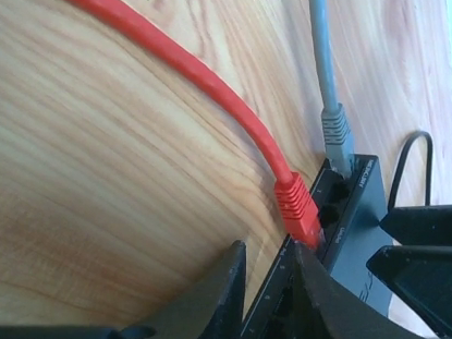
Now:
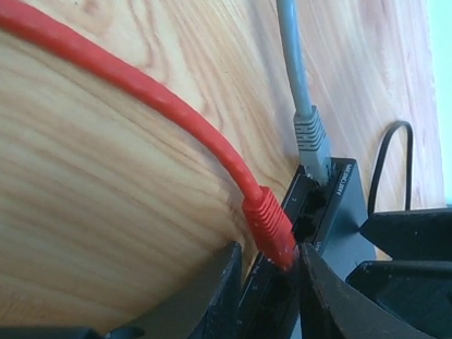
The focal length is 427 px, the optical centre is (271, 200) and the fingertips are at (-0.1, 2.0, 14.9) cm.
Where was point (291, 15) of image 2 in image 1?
[322, 19]
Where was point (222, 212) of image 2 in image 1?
[256, 193]
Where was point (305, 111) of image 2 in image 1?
[332, 108]
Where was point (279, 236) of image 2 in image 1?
[306, 219]
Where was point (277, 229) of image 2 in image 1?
[304, 212]
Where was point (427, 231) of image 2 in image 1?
[443, 225]
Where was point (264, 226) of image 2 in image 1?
[293, 207]
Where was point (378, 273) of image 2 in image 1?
[397, 257]
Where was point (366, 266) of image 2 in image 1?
[386, 250]
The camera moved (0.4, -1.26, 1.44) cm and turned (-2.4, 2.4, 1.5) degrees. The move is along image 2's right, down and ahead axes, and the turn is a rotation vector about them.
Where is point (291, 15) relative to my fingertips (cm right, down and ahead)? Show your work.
Same point in image 1: (322, 19)
Lens distortion: small
Corrected for the turn = (322, 19) rotated by (2.4, -2.4, -1.5) degrees = (300, -3)
Shift in y = -3 - 15 = -18 px
Pixels from centre = -3 - 200 = -203 px
Depth = (focal length · move down - pixels from centre · move ahead) / shift = (427 · (-1.26) - (-203) · 1.44) / (-18) = (-538.02 - (-292.32)) / (-18) = -245.7 / (-18) = 13.6 cm
Right of the camera = (x - centre x) · depth / focal length = (291 - 271) · 13.6 / 427 = 0.6 cm
Down from the camera = (y - centre y) · depth / focal length = (15 - 200) · 13.6 / 427 = -5.9 cm
Offset = (right, down, depth) - fingertips = (0.6, -5.9, 13.6) - (-0.1, 2.0, 14.9) = (0.7, -7.9, -1.3) cm
Between the fingers? no
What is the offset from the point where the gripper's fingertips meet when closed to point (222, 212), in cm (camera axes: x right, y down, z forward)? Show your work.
Same point in image 1: (256, 193)
Lens distortion: small
Corrected for the turn = (256, 193) rotated by (2.4, -2.4, -1.5) degrees = (238, 176)
Shift in y = 176 - 212 = -36 px
Pixels from centre = 176 - 200 = -24 px
Depth = (focal length · move down - pixels from centre · move ahead) / shift = (427 · (-1.26) - (-24) · 1.44) / (-36) = (-538.02 - (-34.56)) / (-36) = -503.46 / (-36) = 14.0 cm
Right of the camera = (x - centre x) · depth / focal length = (222 - 271) · 14.0 / 427 = -1.6 cm
Down from the camera = (y - centre y) · depth / focal length = (212 - 200) · 14.0 / 427 = 0.4 cm
Offset = (right, down, depth) - fingertips = (-1.6, 0.4, 14.0) - (-0.1, 2.0, 14.9) = (-1.5, -1.6, -0.9) cm
Between the fingers? maybe
